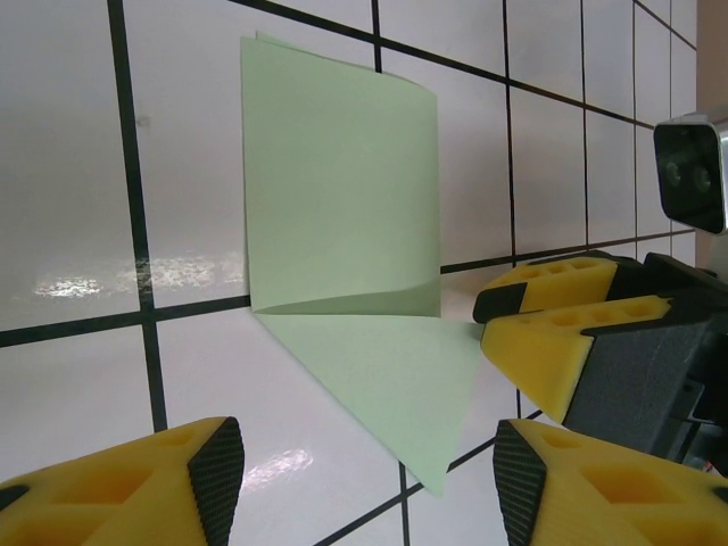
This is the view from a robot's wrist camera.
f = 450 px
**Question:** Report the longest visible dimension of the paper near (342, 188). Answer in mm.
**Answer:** 163

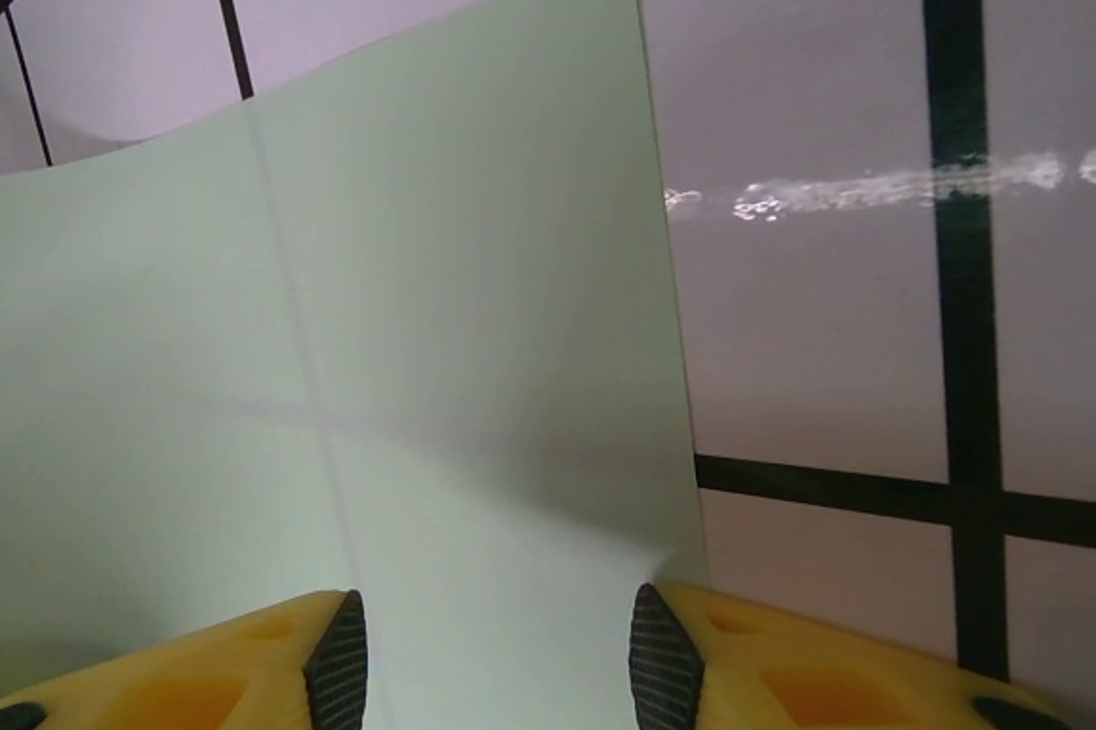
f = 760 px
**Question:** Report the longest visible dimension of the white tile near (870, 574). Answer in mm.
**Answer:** 24

